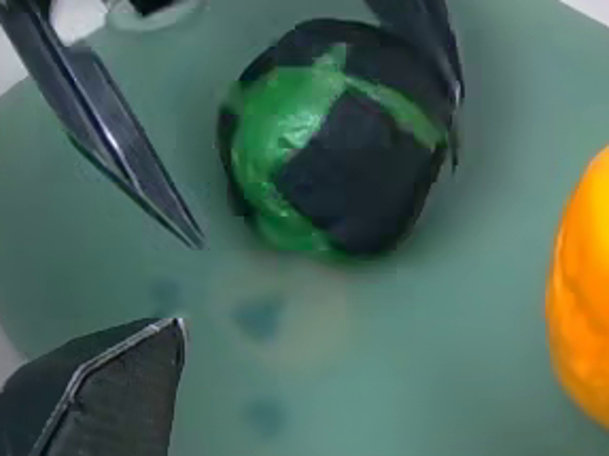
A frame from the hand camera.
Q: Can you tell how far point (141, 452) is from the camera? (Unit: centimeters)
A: 8.4 centimeters
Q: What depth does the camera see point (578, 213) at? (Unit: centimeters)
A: 16.2 centimeters
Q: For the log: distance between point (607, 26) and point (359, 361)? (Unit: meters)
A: 0.151 meters
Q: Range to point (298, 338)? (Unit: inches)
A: 8.6 inches
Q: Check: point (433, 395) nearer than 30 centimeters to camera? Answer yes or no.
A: Yes
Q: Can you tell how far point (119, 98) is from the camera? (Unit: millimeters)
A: 198 millimeters
